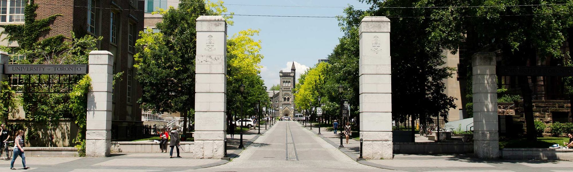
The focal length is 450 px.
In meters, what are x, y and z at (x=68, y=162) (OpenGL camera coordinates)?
(-8.25, -2.90, -17.11)

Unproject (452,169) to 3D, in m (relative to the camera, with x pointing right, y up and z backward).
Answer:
(5.65, -2.83, -15.42)

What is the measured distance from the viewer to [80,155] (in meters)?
19.2

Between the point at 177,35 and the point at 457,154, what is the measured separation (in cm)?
1652

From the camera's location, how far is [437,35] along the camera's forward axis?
61.2 feet

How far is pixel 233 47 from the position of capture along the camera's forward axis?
32.3 m

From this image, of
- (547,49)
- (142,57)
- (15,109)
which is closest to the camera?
(547,49)

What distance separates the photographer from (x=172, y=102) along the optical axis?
26.0 meters

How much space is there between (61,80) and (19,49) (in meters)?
4.08

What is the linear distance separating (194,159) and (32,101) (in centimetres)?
813

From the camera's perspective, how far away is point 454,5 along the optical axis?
20.3 metres

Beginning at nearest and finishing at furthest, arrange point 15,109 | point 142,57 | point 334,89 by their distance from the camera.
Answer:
point 15,109 → point 142,57 → point 334,89

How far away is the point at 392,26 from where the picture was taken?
72.2 feet

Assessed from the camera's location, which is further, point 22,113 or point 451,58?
point 451,58

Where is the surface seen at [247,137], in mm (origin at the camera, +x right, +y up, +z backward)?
(-3386, -4486, -39500)

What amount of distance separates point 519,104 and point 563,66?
50.3 feet

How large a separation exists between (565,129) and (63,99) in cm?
3028

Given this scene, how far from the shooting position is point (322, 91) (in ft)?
200

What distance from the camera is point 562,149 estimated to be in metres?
18.9

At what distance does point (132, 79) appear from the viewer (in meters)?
35.4

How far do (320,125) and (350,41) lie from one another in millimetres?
56164

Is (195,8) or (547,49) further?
(195,8)

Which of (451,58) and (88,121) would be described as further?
(451,58)
